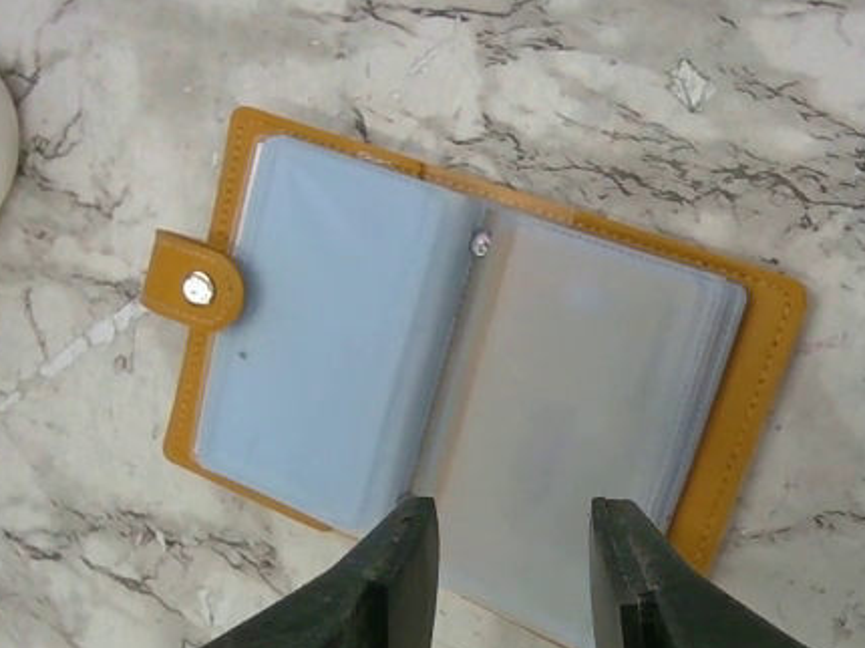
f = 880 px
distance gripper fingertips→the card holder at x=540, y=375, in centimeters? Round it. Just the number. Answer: 7
